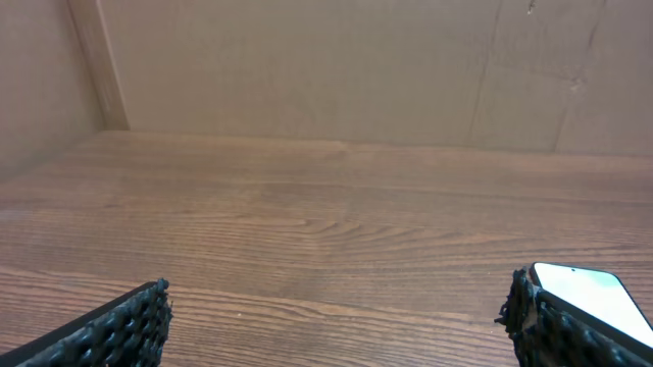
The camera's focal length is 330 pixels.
**Question:** Give me the depth of the point at x=556, y=290. I need it in cm.
**Answer:** 30.3

**Question:** What's the spatial distance between the point at x=556, y=290 and the point at x=57, y=142, in cm?
**Answer:** 78.0

**Question:** What's the distance from my viewpoint to the point at x=210, y=72, in cm?
**Answer:** 59.5

**Question:** Guess how far the point at x=195, y=66 is from the lens. I need it in cm.
**Answer:** 59.4

**Question:** Out of the point at x=481, y=99 and the point at x=214, y=307, which is closer in?
**Answer:** point at x=214, y=307

